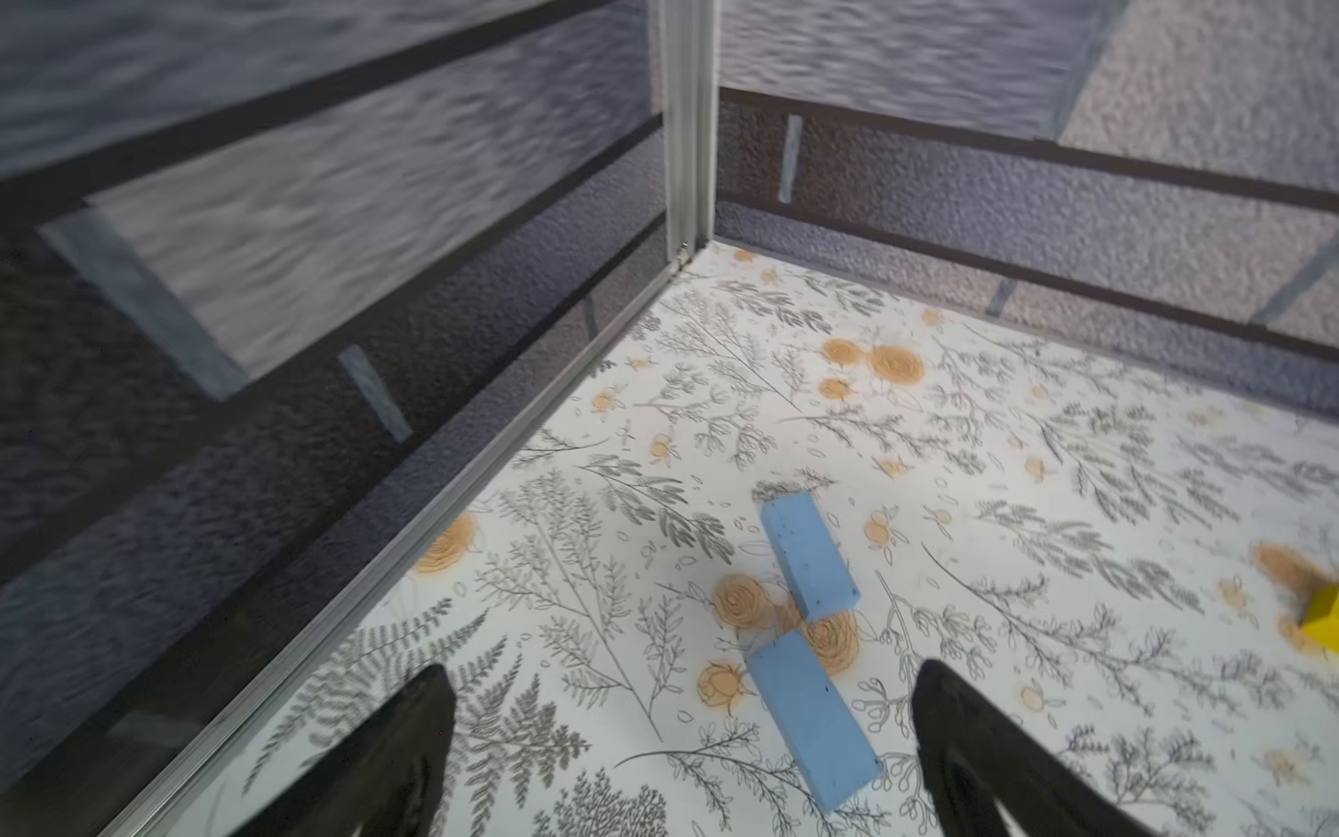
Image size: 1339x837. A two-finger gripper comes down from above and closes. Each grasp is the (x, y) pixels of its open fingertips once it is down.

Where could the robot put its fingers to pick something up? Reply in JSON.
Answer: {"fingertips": [[761, 572], [846, 544]]}

